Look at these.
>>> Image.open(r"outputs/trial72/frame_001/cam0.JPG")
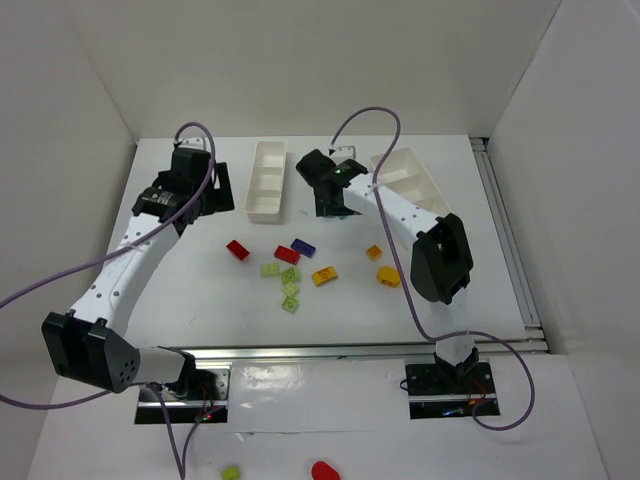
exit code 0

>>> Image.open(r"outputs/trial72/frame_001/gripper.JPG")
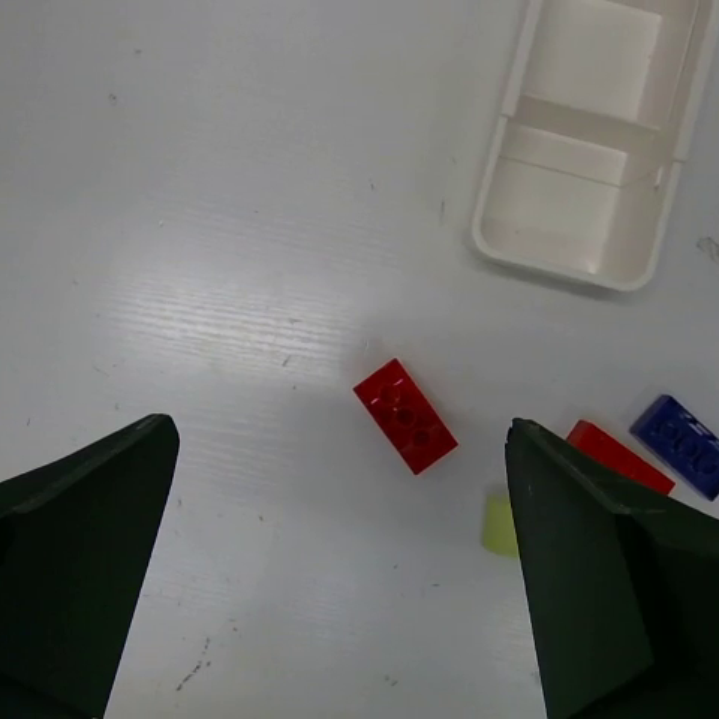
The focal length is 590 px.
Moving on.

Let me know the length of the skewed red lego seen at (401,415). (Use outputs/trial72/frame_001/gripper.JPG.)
~6.3 cm.

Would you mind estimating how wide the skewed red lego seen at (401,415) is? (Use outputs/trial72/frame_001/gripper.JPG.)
~3.2 cm.

